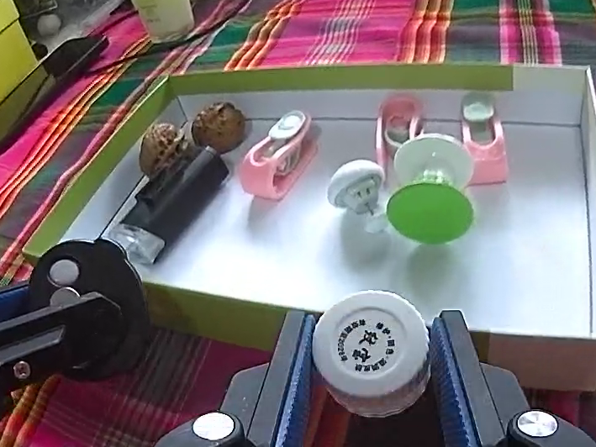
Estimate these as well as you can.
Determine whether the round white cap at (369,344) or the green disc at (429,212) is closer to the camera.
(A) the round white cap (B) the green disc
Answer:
A
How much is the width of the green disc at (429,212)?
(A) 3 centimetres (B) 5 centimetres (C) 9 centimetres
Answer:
A
